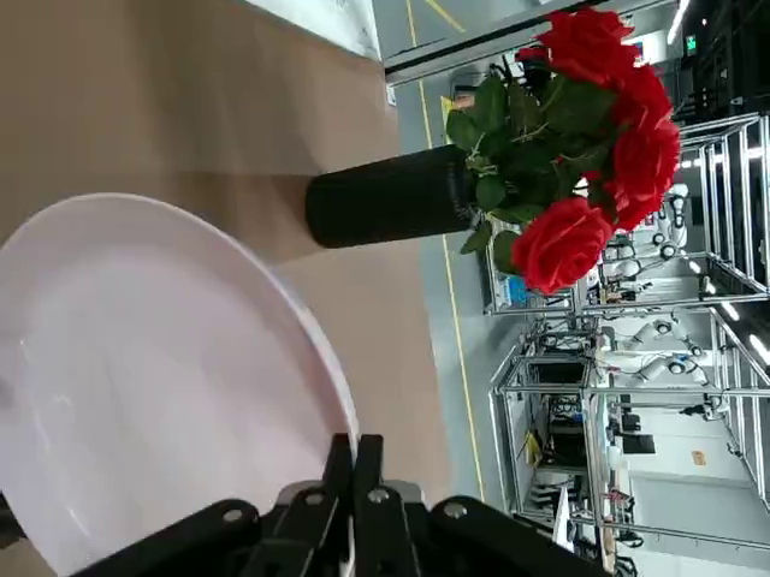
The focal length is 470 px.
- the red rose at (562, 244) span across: 9 centimeters.
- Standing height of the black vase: 19 centimeters.
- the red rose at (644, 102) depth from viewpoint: 41 centimeters.
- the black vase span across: 9 centimeters.
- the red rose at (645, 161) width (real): 5 centimeters.
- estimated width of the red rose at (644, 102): 5 centimeters.
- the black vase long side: 20 centimeters.
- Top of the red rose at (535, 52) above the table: 29 centimeters.
